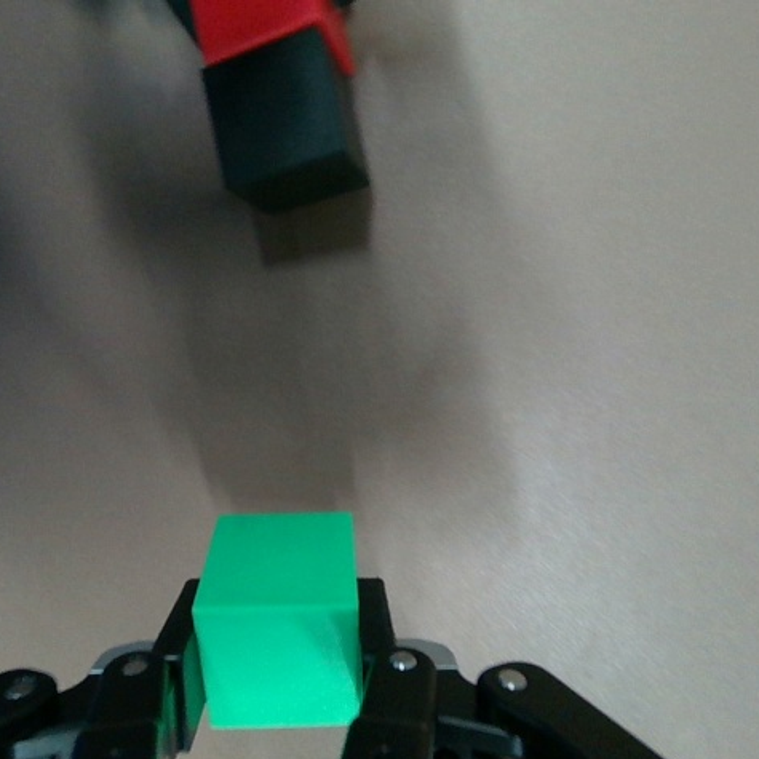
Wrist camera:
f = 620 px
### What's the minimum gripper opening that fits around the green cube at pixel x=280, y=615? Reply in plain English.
Best guess: 3.4 cm.

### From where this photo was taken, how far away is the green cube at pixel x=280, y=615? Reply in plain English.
It's 12.5 cm away.

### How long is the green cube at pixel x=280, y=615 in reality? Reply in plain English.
4.9 cm end to end.

